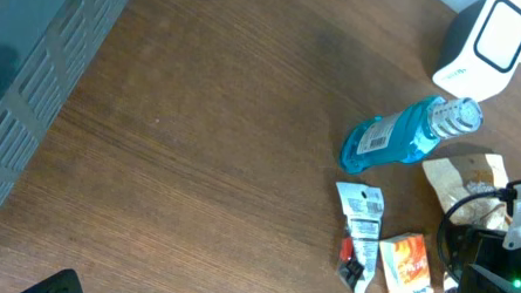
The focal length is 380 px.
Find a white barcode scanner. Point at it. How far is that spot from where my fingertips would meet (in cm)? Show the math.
Where the fingertips would meet: pixel (268, 288), depth ≈ 9.5 cm
White barcode scanner: pixel (491, 26), depth ≈ 49.7 cm
Ahead = object depth − fingertip depth = 49.7 − 9.5 = 40.2 cm
Right of the fingertips ≈ 28.9 cm
Down from the fingertips ≈ -20.2 cm
Distance = √(ahead² + right² + down²) = √(40.2² + 28.9² + (-20.2)²) = 53.5 cm
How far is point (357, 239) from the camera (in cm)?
43.0
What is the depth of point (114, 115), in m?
0.380
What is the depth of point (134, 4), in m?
0.404
